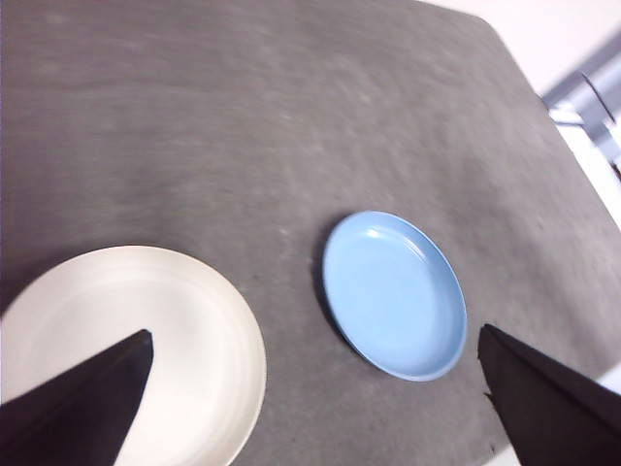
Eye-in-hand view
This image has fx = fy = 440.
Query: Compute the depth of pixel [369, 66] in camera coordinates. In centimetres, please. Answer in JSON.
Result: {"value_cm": 74.1}
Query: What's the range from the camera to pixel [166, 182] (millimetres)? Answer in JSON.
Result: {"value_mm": 452}
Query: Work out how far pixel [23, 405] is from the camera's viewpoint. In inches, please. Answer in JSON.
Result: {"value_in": 3.3}
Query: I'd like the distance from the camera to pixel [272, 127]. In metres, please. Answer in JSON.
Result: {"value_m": 0.562}
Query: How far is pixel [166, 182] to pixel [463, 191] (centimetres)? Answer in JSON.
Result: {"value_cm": 46.4}
